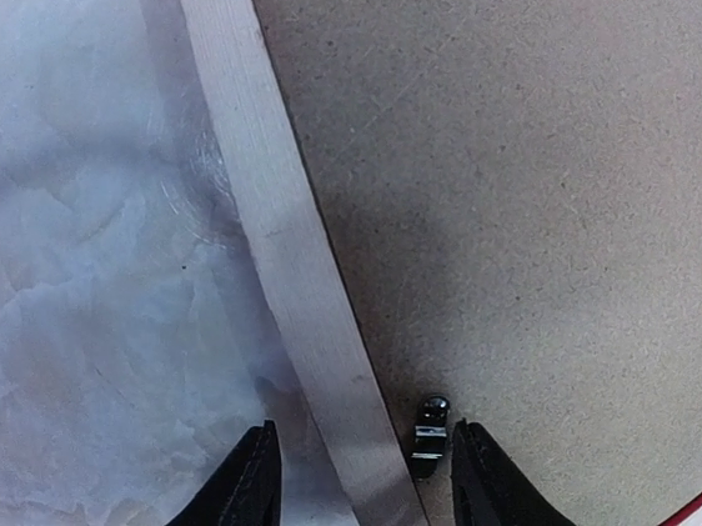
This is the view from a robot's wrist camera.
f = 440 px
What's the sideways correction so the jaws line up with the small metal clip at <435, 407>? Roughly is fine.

Right by 0.02 metres

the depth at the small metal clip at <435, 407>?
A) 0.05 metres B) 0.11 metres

B) 0.11 metres

